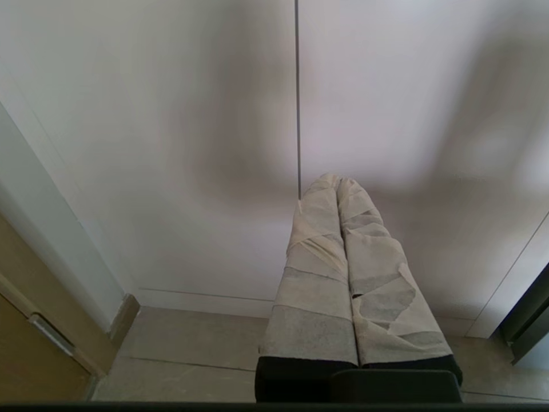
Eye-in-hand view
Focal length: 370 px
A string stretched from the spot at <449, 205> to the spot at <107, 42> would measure 62.7 cm.
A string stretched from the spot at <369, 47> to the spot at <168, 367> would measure 95.7 cm.
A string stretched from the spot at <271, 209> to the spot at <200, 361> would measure 55.2 cm.
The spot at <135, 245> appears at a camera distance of 93.6 cm.
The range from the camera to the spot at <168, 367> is 105.7 cm.
